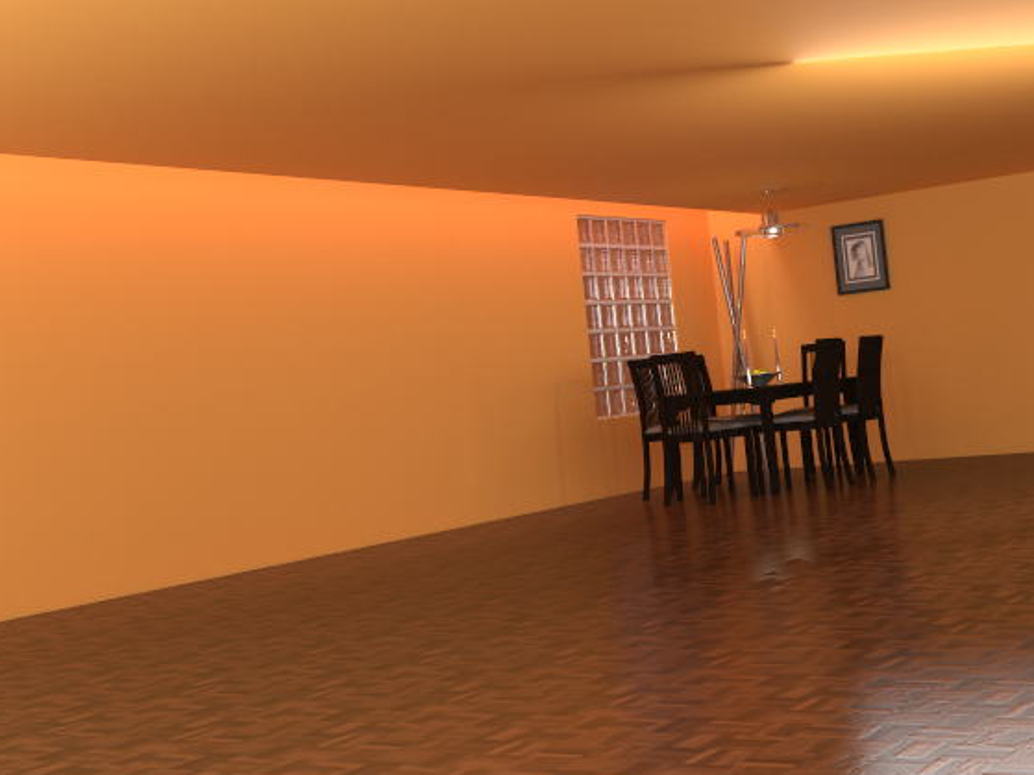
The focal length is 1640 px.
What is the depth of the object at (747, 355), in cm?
903.8
